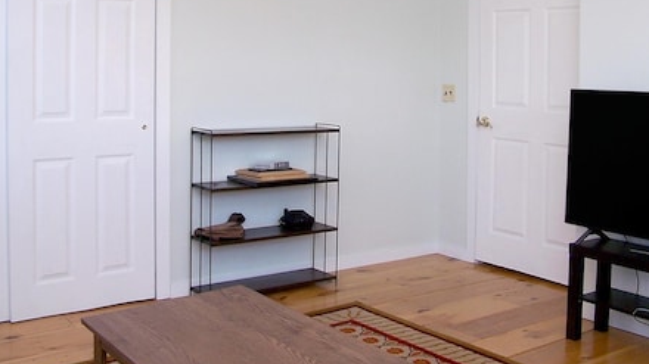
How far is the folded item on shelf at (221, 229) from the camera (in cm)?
414.5
